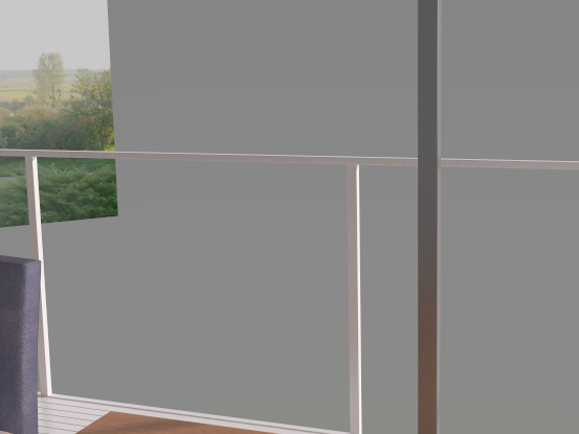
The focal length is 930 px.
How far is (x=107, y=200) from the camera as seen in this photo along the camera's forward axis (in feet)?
76.3

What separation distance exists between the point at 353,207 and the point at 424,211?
901 mm

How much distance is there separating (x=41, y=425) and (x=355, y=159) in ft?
5.12

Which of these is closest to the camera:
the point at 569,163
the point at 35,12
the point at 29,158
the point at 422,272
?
the point at 422,272

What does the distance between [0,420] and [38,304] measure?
30cm

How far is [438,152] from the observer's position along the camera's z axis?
2.26 m

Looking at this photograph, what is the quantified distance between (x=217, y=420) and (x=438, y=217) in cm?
159

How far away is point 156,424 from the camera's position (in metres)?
2.22

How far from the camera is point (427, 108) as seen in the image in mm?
2247

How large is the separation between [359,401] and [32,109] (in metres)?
20.1

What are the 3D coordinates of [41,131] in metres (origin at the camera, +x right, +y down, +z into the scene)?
(-5.89, -2.04, 22.27)

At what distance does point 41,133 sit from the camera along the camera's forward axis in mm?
22274

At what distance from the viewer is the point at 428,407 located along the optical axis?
2369 millimetres

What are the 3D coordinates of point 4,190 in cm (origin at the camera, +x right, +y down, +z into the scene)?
(-668, -62, 2206)

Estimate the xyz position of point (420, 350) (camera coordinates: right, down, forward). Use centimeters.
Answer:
(33, 34, 235)

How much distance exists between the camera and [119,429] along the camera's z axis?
7.19 ft

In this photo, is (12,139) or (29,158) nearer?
(29,158)

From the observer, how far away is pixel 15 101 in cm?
2190

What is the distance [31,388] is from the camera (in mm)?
2314

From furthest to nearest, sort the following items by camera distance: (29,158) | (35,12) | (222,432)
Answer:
(35,12), (29,158), (222,432)

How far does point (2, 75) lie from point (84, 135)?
7.68 ft

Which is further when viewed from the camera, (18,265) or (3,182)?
(3,182)

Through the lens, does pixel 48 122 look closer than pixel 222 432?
No
